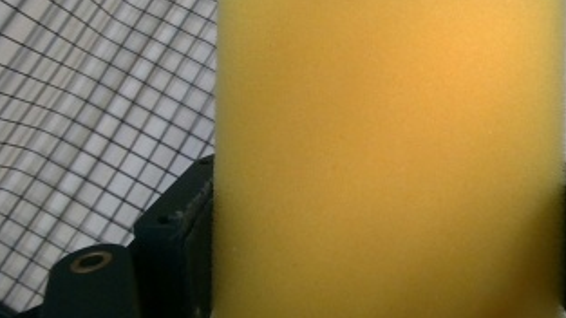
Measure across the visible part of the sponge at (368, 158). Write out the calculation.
Actual size: about 6.6 cm
Edge pixels: (216, 157), (563, 160)
Size in pixels = sqrt((563 - 216)^2 + (160 - 157)^2) = 347 px
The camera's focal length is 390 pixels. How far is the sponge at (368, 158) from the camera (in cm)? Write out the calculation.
Depth = focal length * actual size / size in pixels = 390 * 6.6 / 347 = 7.4 cm
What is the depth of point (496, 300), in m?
0.07
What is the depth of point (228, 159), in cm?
7.2
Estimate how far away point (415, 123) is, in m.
0.07
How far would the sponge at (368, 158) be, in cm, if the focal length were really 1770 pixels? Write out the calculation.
Depth = focal length * actual size / size in pixels = 1770 * 6.6 / 347 = 33.7 cm
